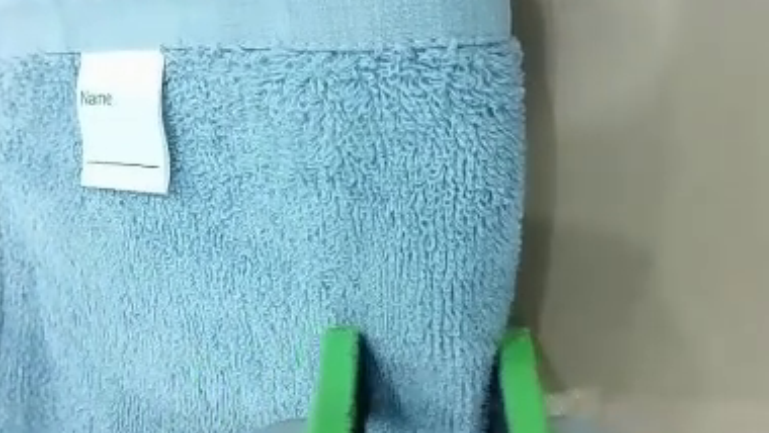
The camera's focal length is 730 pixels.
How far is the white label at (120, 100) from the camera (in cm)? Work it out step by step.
Real size ≈ 3.2 cm
Endpoints: (118, 50), (126, 190)
Size in pixels = √((126 - 118)² + (190 - 50)²) = 140 px
Distance from the camera = focal length · real size / size in pixels = 730 · 3.2 / 140 = 16.7 cm
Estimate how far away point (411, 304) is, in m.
0.139
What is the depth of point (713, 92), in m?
0.130
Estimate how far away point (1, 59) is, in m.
0.173
